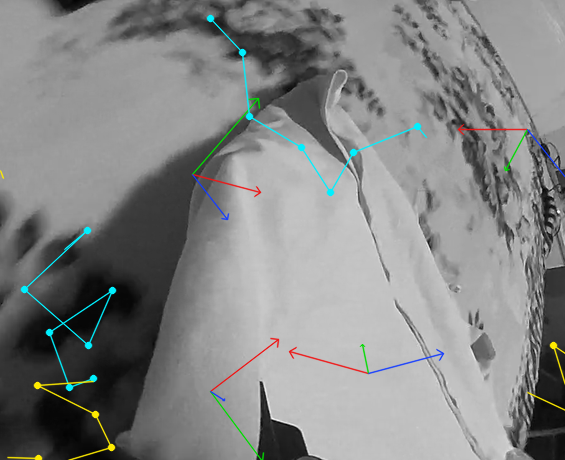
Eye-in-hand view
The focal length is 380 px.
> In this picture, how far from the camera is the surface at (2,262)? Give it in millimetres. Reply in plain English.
The camera depth at the surface at (2,262) is 123 mm.
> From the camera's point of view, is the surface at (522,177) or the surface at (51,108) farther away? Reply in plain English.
Between the surface at (522,177) and the surface at (51,108), the one that lies farther from the camera is the surface at (522,177).
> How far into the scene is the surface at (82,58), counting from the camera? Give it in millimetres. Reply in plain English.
From the viewpoint of this photo, the surface at (82,58) is 168 mm away.
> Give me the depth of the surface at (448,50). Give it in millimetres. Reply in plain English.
Along the camera's viewing axis, the surface at (448,50) is 599 mm out.
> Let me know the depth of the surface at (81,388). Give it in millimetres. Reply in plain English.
Seen from the camera, the surface at (81,388) lies at a depth of 130 mm.
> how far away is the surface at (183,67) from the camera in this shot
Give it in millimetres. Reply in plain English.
Along the camera's viewing axis, the surface at (183,67) is 207 mm out.
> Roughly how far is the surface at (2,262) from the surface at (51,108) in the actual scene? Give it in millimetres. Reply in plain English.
The distance from the surface at (2,262) to the surface at (51,108) is 78 mm.
